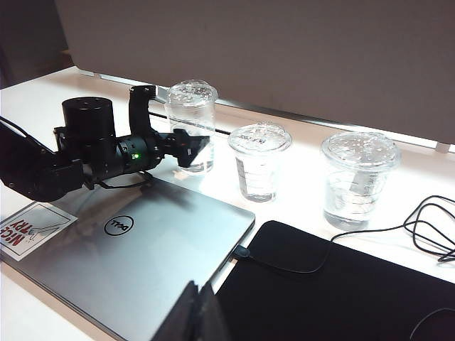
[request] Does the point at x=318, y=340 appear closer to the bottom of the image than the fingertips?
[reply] yes
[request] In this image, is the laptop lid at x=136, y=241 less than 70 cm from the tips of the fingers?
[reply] yes
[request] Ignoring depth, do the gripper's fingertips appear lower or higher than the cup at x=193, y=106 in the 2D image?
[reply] lower
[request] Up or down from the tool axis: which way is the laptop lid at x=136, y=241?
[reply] down
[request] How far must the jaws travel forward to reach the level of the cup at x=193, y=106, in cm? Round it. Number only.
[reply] 40
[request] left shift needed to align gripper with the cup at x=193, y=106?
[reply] yes
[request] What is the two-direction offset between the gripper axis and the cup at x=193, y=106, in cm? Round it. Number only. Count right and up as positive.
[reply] -6, -9
